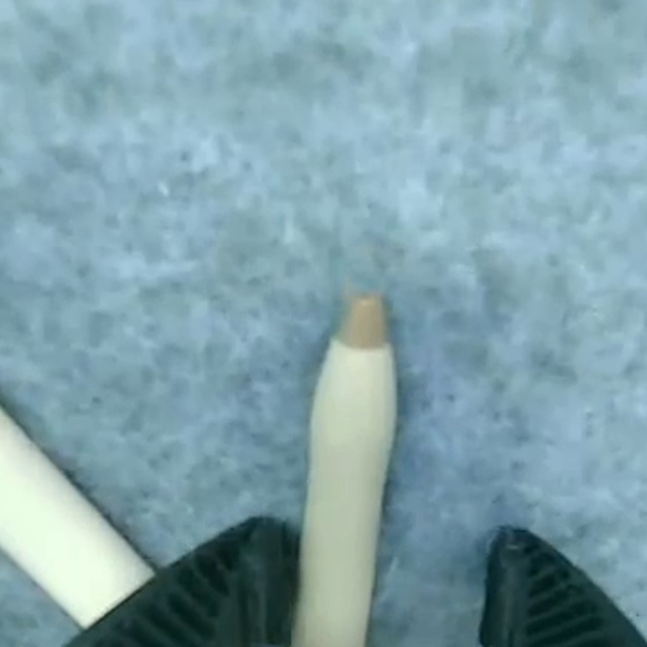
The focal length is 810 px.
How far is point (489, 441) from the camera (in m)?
0.112
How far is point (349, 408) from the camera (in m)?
0.101
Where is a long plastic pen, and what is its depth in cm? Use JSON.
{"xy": [353, 403], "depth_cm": 10.1}
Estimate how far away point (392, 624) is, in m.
0.127
